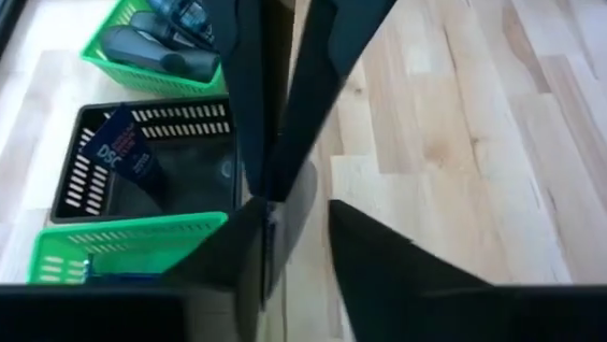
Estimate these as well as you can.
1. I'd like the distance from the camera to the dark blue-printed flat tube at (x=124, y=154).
0.276 m
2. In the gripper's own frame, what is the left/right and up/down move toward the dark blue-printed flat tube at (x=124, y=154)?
0.124 m left and 0.041 m down
